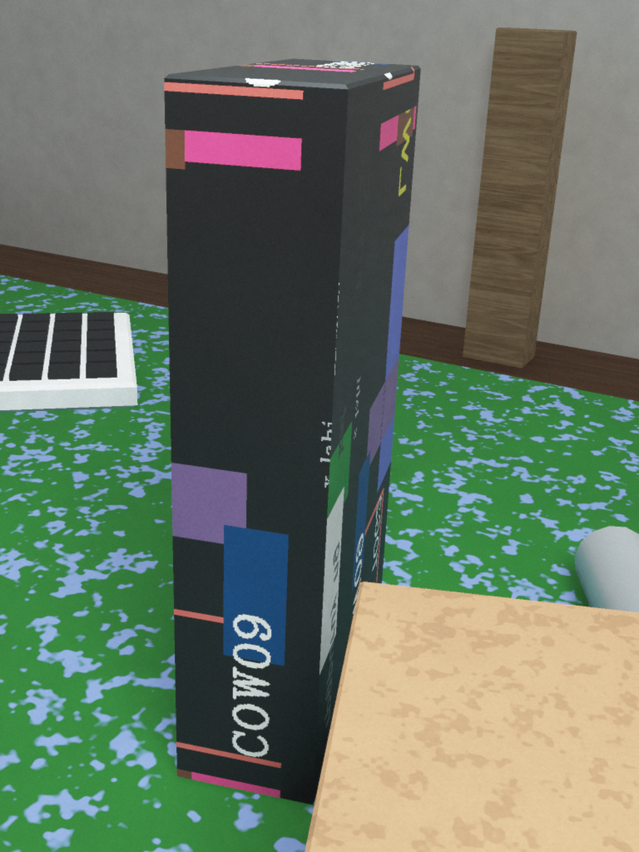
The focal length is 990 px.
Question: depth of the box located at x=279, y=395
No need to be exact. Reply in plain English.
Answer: Measured from the camera, the box located at x=279, y=395 is 22 centimetres away.

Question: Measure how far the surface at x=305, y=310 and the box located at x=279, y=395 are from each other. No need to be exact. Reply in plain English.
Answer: The surface at x=305, y=310 and the box located at x=279, y=395 sit about 2 centimetres from each other.

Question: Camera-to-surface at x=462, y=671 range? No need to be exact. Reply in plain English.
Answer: Along the camera's viewing axis, the surface at x=462, y=671 is 18 centimetres out.

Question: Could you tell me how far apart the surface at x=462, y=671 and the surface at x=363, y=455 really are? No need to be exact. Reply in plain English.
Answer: Between the surface at x=462, y=671 and the surface at x=363, y=455, the distance is 9 centimetres.

